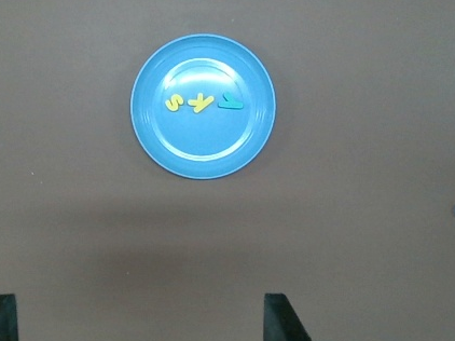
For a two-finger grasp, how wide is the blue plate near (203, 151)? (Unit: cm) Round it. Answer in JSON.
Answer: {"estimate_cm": 20}
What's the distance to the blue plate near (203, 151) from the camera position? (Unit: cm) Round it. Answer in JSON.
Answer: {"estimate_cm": 59}
